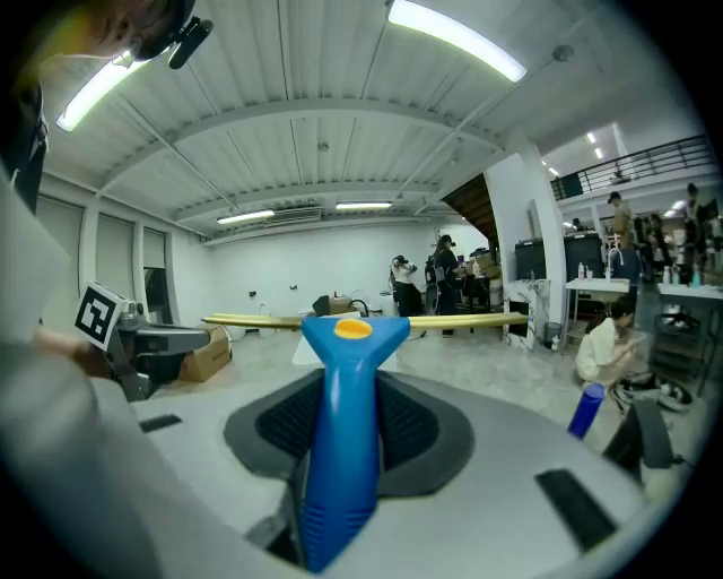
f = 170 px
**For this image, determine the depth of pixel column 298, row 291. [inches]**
167 in.

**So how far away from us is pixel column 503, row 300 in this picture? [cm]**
240 cm.

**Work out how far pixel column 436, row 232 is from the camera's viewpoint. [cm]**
464 cm.

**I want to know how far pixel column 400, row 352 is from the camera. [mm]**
2208 mm.

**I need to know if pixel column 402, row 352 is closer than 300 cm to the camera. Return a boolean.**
True

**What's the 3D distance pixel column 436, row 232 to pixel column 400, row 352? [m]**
3.97 m.

